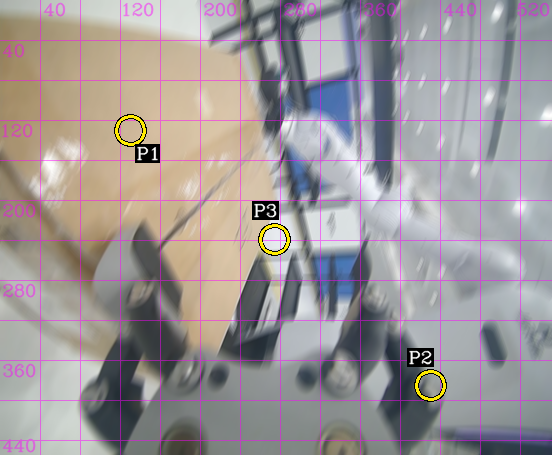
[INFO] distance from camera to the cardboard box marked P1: 11 centimetres
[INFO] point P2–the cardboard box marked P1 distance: 18 centimetres
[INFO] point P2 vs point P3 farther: Point P3
